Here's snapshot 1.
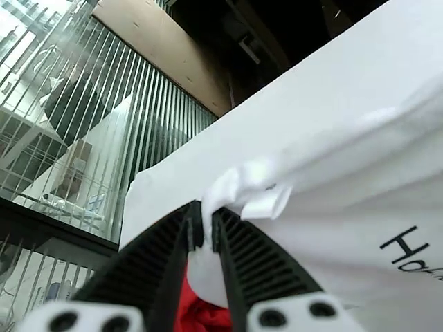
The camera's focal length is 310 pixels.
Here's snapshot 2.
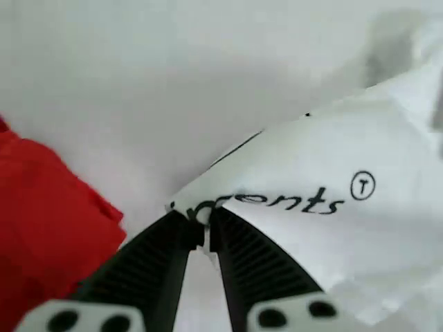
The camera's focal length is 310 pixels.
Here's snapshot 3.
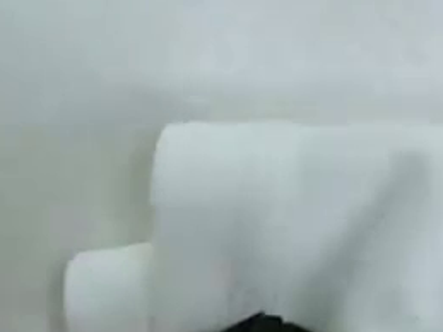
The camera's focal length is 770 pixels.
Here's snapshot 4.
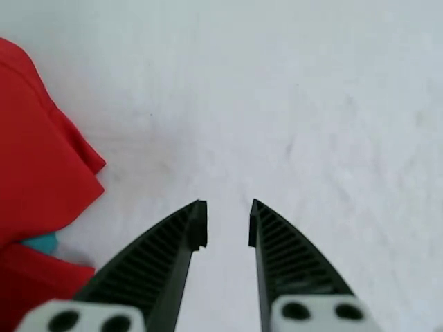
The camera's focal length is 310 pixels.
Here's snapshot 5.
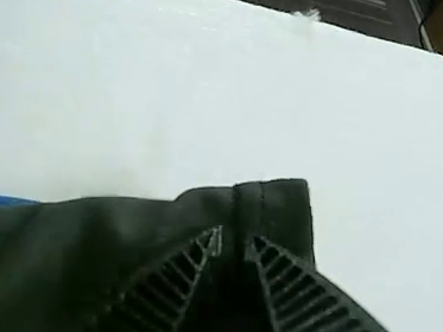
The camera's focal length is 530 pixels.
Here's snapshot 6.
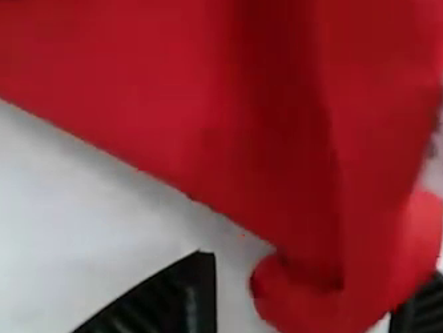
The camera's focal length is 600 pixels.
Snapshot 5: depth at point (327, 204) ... 8 inches
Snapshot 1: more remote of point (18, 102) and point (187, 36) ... Point (187, 36)
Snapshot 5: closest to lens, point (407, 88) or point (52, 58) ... Point (52, 58)
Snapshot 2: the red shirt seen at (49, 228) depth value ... 8 inches
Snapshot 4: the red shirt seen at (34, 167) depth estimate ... 6 inches
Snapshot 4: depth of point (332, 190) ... 7 inches
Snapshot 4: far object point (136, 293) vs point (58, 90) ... Point (58, 90)
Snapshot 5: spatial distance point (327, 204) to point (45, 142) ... 4 inches
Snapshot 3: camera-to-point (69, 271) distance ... 5 inches
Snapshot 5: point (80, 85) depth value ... 8 inches
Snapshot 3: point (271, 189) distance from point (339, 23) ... 1 inch
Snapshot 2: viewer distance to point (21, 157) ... 8 inches
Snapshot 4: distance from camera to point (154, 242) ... 4 inches
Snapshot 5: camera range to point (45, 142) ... 7 inches
